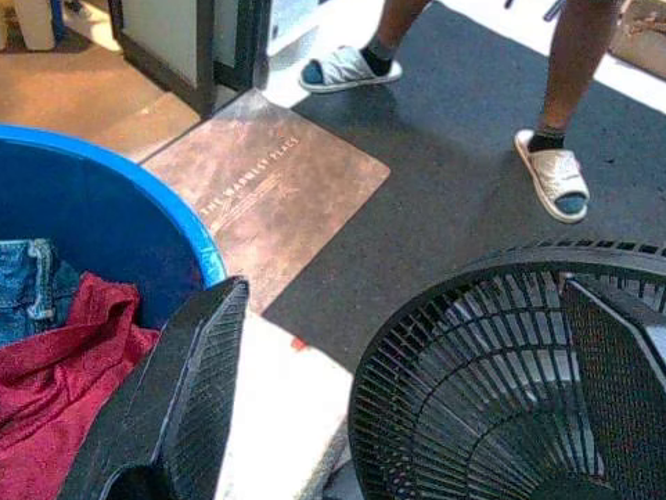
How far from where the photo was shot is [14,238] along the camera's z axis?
415 mm

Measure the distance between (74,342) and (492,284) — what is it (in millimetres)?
285

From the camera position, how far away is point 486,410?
1.133ft

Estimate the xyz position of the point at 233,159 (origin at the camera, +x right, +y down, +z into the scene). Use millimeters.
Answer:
(-197, -177, 1114)

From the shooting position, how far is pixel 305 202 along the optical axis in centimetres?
108.6

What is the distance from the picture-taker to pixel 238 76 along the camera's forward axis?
1210mm

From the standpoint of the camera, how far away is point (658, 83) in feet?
5.382

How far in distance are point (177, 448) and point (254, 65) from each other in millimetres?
1198

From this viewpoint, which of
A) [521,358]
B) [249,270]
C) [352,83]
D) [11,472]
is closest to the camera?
[521,358]

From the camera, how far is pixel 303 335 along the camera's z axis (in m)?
0.921

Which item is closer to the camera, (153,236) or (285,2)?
(153,236)

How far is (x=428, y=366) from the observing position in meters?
0.360

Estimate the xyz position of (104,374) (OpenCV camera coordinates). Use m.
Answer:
(-0.162, 0.088, 0.409)

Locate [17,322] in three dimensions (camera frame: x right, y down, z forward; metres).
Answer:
(-0.213, 0.048, 0.389)

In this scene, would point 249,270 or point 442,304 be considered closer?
point 442,304

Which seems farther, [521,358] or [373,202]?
[373,202]

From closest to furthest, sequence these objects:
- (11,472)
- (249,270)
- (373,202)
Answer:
1. (11,472)
2. (249,270)
3. (373,202)

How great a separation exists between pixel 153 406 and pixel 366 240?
3.251 feet

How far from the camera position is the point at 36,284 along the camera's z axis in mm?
398

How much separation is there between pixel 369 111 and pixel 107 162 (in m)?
0.988

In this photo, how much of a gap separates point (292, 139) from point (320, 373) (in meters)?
0.641

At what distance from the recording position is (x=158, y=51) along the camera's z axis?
1180 millimetres

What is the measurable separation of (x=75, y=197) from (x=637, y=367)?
38.4 centimetres
